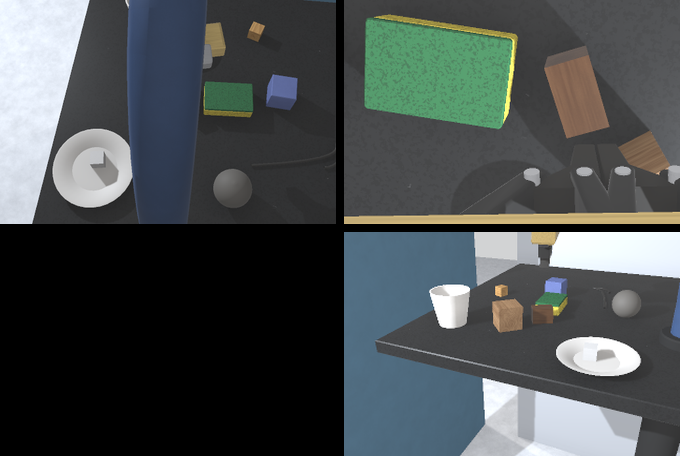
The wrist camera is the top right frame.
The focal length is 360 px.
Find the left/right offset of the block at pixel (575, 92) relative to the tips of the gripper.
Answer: It's 0.004 meters left.
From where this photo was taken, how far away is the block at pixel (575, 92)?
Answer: I'd say 0.223 meters.
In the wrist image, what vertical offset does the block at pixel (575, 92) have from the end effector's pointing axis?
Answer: Target offset 0.005 meters up.
